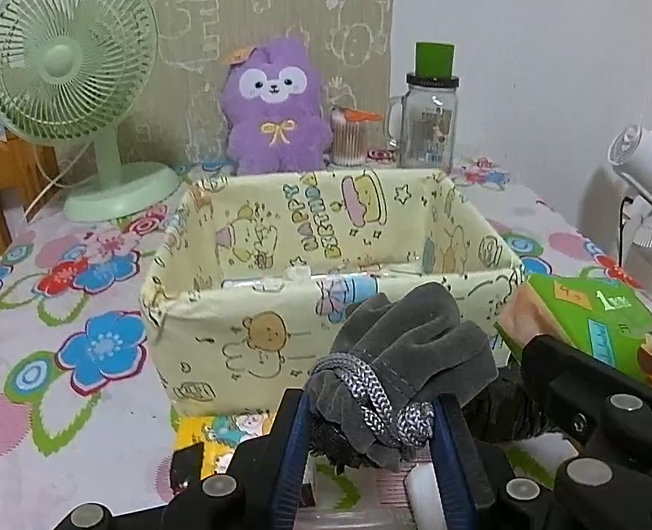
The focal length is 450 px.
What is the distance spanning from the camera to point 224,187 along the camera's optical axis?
0.325 metres

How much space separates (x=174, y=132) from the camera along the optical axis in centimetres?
66.0

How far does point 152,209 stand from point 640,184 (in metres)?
0.786

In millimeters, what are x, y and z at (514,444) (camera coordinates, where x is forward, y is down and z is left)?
(230, 106, -110)

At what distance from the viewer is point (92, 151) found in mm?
646

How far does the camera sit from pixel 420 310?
13.1 cm

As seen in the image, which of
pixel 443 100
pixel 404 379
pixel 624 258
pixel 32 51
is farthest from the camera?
pixel 624 258

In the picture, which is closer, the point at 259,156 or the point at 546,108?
the point at 259,156

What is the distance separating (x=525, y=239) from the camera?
0.447 m

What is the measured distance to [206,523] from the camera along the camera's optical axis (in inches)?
2.58

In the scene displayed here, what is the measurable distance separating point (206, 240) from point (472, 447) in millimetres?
273

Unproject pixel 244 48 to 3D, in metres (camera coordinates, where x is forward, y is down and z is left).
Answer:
(0.612, -0.328, 0.128)

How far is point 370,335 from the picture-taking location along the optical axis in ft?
0.421

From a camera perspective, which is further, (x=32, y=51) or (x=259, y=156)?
(x=259, y=156)

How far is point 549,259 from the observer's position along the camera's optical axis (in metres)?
0.410

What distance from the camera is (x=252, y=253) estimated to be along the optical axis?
1.151 ft

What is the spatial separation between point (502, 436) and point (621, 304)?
127 millimetres

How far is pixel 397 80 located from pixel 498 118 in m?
0.201

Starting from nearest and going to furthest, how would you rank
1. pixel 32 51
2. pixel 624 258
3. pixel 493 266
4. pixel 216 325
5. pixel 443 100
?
pixel 216 325
pixel 493 266
pixel 32 51
pixel 443 100
pixel 624 258

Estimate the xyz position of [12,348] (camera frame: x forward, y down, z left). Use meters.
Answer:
(0.312, 0.067, 0.274)

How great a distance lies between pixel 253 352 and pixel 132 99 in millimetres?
385

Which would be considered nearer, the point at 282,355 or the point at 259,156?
the point at 282,355

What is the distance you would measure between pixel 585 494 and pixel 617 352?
0.070 metres
